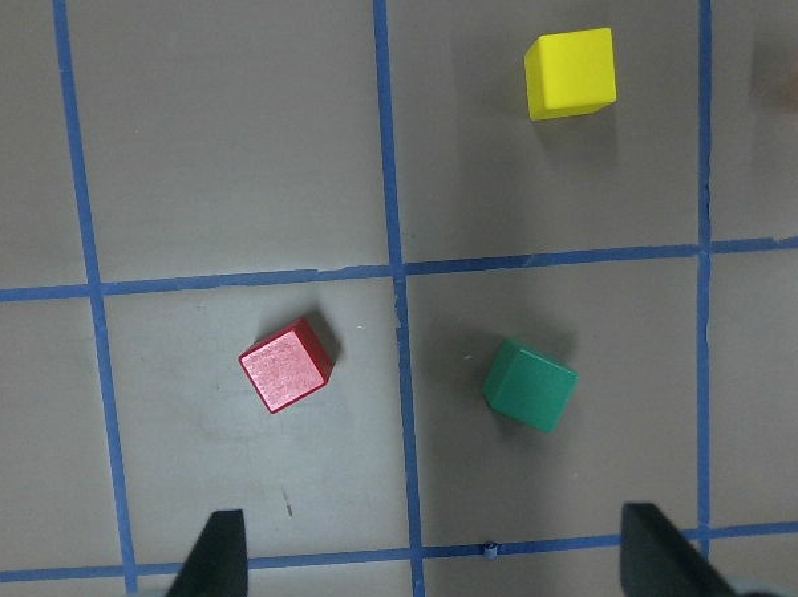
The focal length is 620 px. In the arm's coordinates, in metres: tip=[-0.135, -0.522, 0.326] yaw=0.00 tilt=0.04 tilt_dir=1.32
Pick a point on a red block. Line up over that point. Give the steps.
Red block: at (287, 366)
Spot straight below the gripper: (396, 339)
Offset right in the image ≈ -0.079 m
Offset up in the image ≈ -0.011 m
Image right, in the arm's axes = (cos(yaw), sin(yaw)) = (cos(0.00), sin(0.00)) = (1.000, 0.000)
Image up, in the arm's axes = (-sin(yaw), cos(yaw)) = (0.000, 1.000)
Move = offset right × image right + offset up × image up = -0.079 × (1.000, 0.000) + (-0.011) × (0.000, 1.000) = (-0.079, -0.011) m
New position = tip + move = (-0.135, -0.522) + (-0.079, -0.011) = (-0.214, -0.533) m
Distance to move = √((-0.079)² + (-0.011)²) = 0.080 m
Lined up already (within 0.02 m)? 0.080 ≥ 0.02, so no
